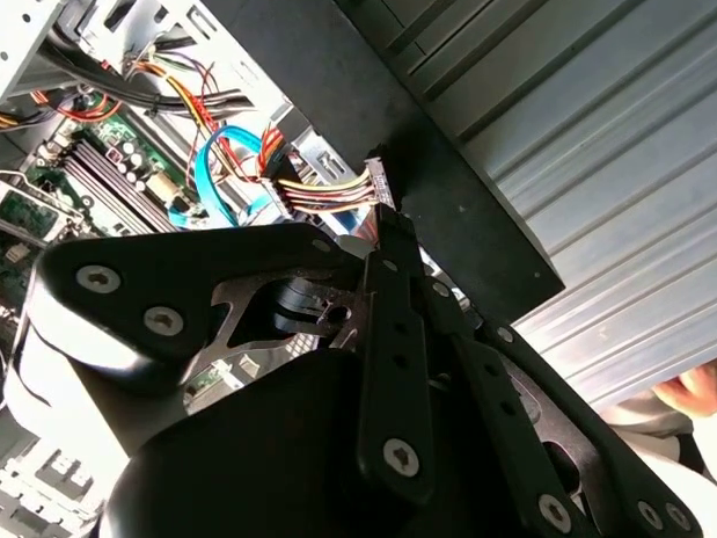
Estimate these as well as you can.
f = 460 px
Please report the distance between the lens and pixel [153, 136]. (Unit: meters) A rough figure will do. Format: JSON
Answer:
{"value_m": 0.35}
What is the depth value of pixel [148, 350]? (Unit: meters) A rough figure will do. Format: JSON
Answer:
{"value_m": 0.07}
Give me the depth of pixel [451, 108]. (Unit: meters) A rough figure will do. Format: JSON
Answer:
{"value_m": 0.33}
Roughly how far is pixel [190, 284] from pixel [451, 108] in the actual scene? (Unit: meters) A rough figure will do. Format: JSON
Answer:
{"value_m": 0.29}
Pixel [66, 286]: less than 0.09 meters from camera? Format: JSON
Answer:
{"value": true}
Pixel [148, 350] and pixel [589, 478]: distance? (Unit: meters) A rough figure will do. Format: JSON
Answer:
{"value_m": 0.09}
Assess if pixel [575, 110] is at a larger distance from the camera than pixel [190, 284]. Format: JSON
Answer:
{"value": true}
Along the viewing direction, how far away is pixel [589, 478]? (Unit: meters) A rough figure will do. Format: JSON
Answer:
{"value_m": 0.09}
